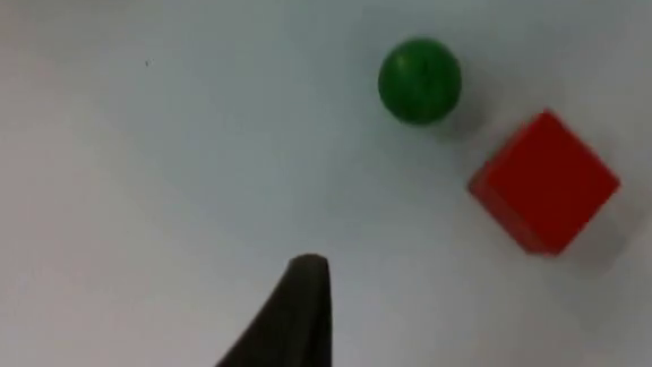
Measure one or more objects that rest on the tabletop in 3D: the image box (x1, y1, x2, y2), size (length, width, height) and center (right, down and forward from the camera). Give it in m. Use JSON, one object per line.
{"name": "red cube", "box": [470, 111, 619, 255], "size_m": [0.050, 0.050, 0.055], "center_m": [0.103, 0.002, 0.343]}

